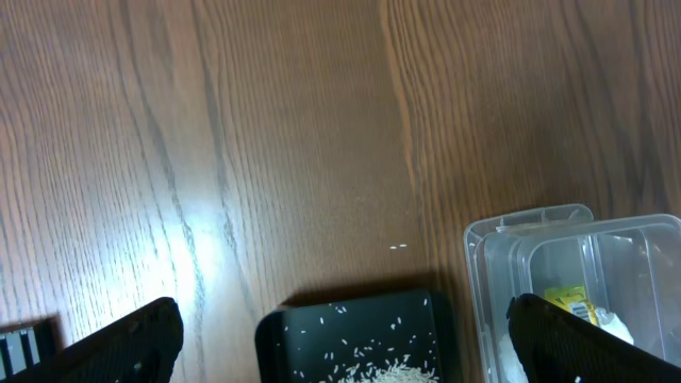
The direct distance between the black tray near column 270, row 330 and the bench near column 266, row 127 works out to 21 cm.
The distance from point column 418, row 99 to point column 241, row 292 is 28 cm.
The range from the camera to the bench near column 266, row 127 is 36 cm.
